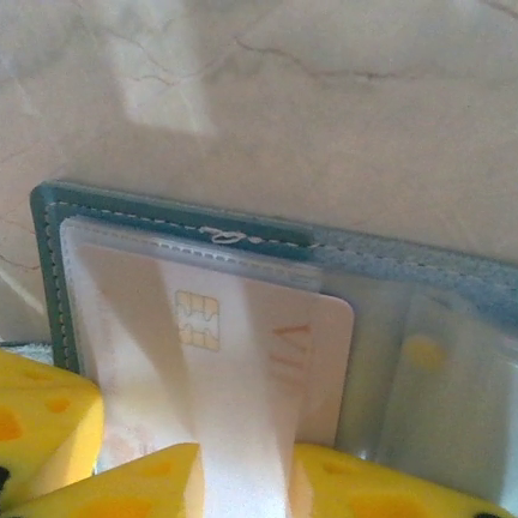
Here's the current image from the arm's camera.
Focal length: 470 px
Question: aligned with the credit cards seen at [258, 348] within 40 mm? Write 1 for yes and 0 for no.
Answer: 1

